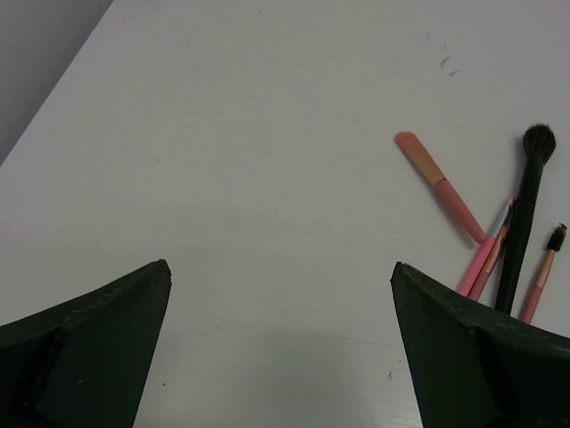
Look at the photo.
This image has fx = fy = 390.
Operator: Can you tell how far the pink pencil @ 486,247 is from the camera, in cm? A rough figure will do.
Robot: The camera is 24cm from the pink pencil @ 486,247.
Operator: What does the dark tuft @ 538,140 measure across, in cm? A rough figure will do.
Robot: Probably around 2cm.
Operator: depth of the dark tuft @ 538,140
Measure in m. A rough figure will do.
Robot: Roughly 0.28m from the viewpoint.
